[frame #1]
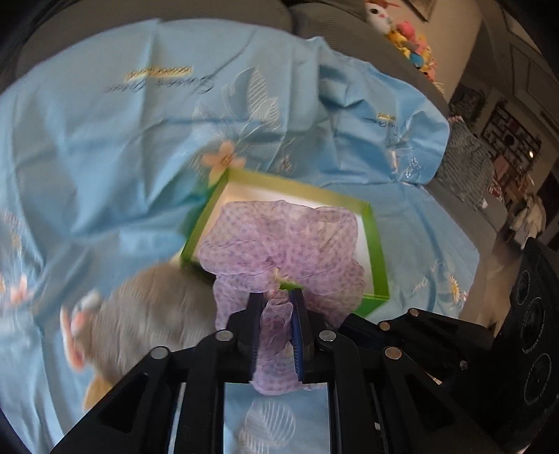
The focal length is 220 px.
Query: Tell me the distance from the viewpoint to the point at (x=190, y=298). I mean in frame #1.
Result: Along the camera's viewing axis, the point at (x=190, y=298) is 187 millimetres out.
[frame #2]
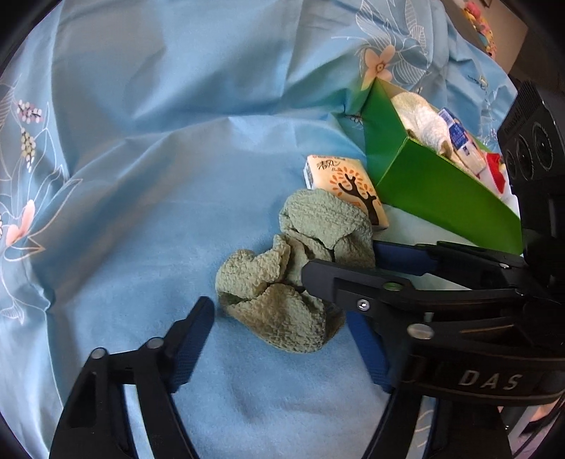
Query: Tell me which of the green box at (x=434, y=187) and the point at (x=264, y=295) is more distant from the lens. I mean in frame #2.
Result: Ranking the green box at (x=434, y=187) and the point at (x=264, y=295) by depth, the farther comes out as the green box at (x=434, y=187).
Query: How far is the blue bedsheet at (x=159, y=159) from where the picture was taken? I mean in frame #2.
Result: The distance from the camera to the blue bedsheet at (x=159, y=159) is 154 millimetres.
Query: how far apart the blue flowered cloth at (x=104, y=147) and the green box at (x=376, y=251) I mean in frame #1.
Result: distance from the blue flowered cloth at (x=104, y=147) to the green box at (x=376, y=251) is roughly 444 millimetres
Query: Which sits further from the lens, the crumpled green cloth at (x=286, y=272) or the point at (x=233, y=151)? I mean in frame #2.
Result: Of the point at (x=233, y=151) and the crumpled green cloth at (x=286, y=272), the one with the larger depth is the point at (x=233, y=151).
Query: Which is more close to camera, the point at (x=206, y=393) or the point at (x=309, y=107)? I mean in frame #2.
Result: Weighing the point at (x=206, y=393) against the point at (x=309, y=107) for camera distance, the nearer is the point at (x=206, y=393).
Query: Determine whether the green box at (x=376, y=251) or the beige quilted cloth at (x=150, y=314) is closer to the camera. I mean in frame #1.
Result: The nearer to the camera, of the green box at (x=376, y=251) and the beige quilted cloth at (x=150, y=314), is the beige quilted cloth.
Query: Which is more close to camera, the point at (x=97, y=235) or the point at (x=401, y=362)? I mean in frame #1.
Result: Between the point at (x=97, y=235) and the point at (x=401, y=362), the one that comes first in depth is the point at (x=401, y=362).
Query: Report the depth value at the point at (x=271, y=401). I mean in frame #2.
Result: The point at (x=271, y=401) has a depth from the camera of 100 millimetres.
